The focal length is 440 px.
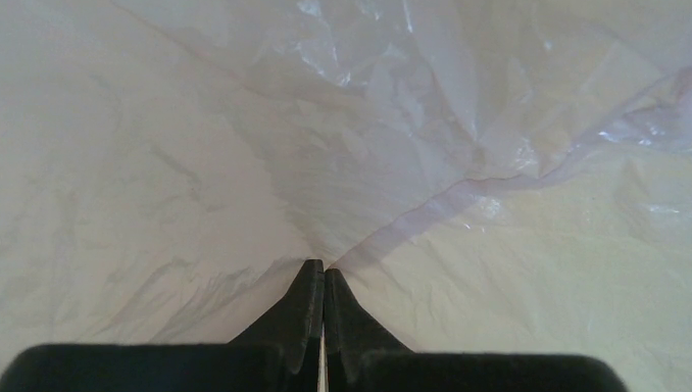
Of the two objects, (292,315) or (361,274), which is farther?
(361,274)

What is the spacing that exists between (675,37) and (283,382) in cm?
18.1

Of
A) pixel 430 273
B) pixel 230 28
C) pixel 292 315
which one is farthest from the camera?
pixel 430 273

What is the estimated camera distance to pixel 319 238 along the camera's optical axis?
6.69 inches

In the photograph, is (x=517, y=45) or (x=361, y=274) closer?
(x=517, y=45)

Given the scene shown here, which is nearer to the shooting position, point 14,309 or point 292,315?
point 292,315

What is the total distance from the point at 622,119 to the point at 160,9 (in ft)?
0.545

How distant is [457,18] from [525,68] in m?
0.030

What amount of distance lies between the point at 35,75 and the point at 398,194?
5.18 inches

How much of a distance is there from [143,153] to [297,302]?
3.54 inches

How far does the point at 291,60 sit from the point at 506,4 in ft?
0.236

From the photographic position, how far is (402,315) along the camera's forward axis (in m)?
0.168

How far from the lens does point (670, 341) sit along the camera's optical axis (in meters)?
0.186

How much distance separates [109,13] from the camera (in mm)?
141

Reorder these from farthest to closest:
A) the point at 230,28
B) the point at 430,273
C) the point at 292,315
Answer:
the point at 430,273 → the point at 230,28 → the point at 292,315

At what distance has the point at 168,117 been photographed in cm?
15.2

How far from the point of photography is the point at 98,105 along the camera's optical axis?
0.149m

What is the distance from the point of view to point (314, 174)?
0.524ft

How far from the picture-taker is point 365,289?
0.171 metres

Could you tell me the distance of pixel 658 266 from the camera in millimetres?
184

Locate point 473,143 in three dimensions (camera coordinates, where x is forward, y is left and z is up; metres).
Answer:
(0.160, -0.045, 0.019)

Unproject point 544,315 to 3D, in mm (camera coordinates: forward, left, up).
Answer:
(175, -78, -47)

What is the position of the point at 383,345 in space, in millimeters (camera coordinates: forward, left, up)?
(82, -7, -28)
